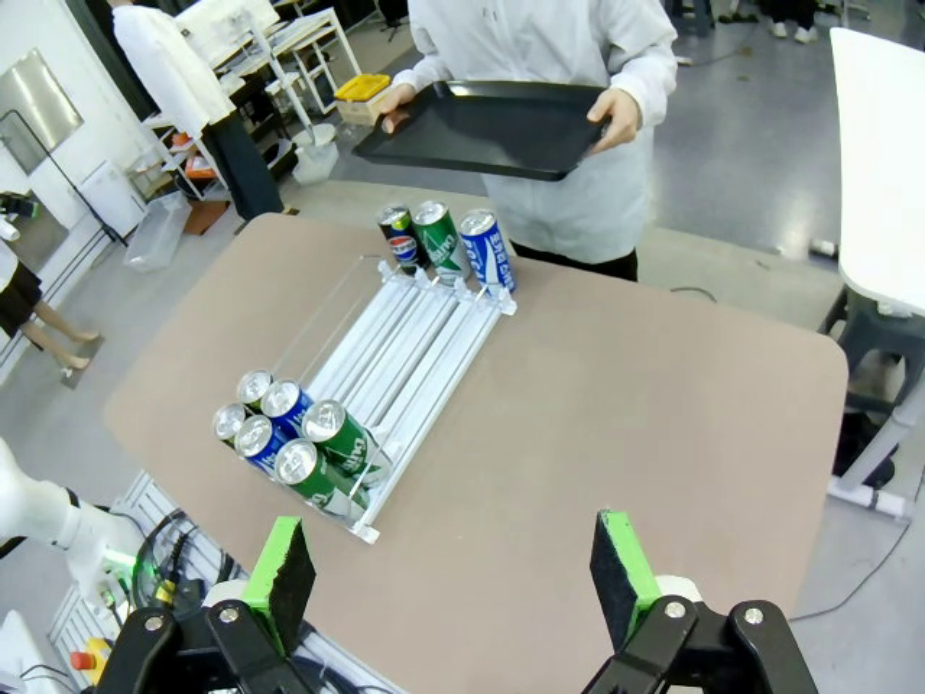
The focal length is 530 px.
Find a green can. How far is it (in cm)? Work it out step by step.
Pixel: (328, 425)
Edge pixels: (330, 460), (363, 427)
Apparent span = sqrt((363 - 330)^2 + (460 - 427)^2) = 47 px
Real span ≈ 5.1 cm
Depth = focal length * real span / apparent span = 530 * 5.1 / 47 = 57.5 cm
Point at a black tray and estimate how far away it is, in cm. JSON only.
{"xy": [506, 129], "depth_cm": 73.9}
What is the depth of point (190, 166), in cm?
299.0
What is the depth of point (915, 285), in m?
0.572
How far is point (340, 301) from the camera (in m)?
0.862
